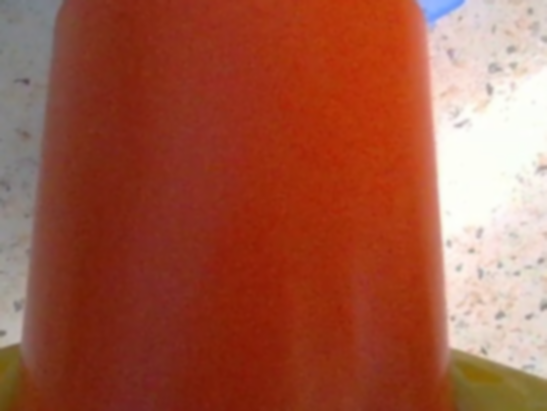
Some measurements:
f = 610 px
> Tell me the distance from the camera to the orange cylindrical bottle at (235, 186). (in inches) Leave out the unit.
2.3
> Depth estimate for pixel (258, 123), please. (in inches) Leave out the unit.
2.4
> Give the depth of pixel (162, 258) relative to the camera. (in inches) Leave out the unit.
2.3
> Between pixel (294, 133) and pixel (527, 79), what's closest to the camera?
pixel (294, 133)
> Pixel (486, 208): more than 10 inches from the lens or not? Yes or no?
no
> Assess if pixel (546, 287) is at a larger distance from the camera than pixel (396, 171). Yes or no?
yes
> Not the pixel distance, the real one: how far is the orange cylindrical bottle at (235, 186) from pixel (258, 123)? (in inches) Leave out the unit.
0.3
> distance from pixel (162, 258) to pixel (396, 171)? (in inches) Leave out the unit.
1.1
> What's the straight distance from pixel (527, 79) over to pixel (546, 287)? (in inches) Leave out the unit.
2.3
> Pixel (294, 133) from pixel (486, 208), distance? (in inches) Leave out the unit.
4.5
